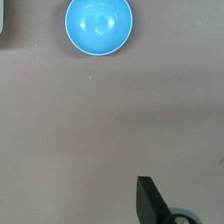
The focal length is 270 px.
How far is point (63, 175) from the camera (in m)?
0.65
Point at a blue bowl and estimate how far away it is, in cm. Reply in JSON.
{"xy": [98, 21], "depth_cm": 57.2}
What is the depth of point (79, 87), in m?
0.62
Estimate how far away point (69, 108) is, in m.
0.62
